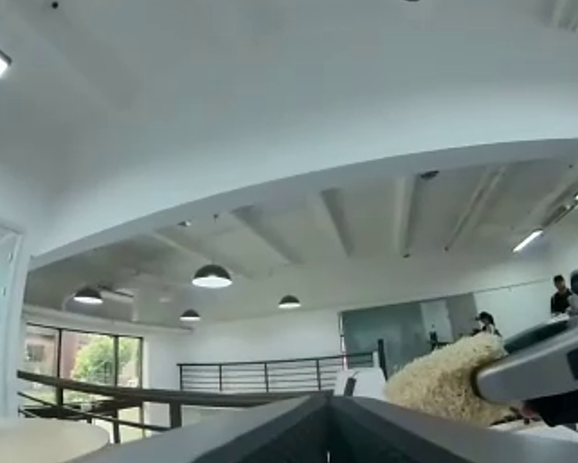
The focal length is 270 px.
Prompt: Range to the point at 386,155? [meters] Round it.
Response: 1.4 m

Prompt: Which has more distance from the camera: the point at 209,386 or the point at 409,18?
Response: the point at 209,386

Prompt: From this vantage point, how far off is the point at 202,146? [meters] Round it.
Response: 1.9 m

